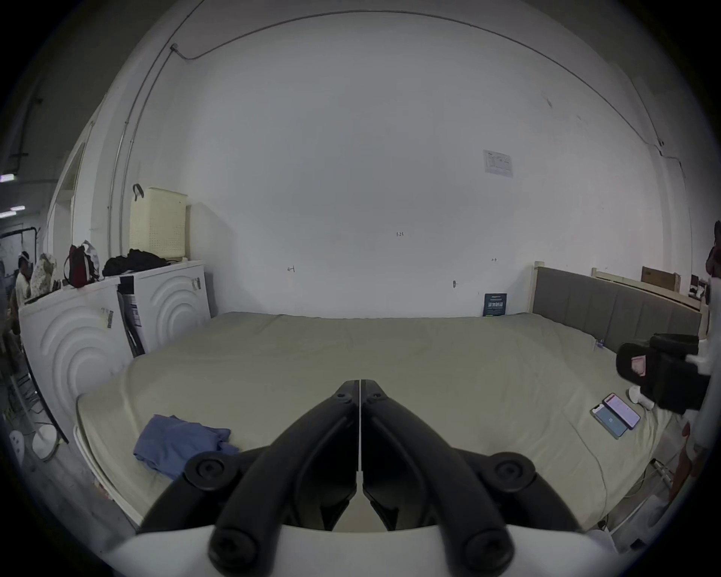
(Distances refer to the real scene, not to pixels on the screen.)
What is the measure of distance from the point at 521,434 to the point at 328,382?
0.533m

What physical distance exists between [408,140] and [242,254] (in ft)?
4.132

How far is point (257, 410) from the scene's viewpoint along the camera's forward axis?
442 mm

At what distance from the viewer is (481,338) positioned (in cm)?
82.9

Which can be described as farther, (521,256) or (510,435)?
(521,256)

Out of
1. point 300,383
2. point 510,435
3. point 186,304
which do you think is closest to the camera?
point 510,435

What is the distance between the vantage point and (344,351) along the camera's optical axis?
2.546 ft

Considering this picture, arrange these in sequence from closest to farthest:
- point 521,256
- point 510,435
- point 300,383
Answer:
point 510,435, point 300,383, point 521,256

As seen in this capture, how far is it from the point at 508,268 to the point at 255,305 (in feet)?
5.502

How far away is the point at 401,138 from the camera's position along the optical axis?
3.464ft

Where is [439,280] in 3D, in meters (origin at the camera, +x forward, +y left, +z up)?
(1.209, -0.466, 0.050)

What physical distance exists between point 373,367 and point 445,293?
76.5 centimetres

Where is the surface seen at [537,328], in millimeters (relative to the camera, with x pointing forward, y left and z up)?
(847, -912, -205)

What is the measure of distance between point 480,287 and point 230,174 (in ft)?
5.951

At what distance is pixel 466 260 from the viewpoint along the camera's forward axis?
1.176 meters

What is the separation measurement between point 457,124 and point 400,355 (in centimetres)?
139.6

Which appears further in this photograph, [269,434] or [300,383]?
[300,383]

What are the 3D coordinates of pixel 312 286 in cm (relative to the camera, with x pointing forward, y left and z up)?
(125.6, 28.8, 1.7)

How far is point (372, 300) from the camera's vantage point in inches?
49.25

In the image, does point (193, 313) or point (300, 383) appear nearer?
point (300, 383)

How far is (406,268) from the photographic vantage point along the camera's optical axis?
120.7cm

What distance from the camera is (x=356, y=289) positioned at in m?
1.245

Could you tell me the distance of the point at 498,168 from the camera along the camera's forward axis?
1044 mm
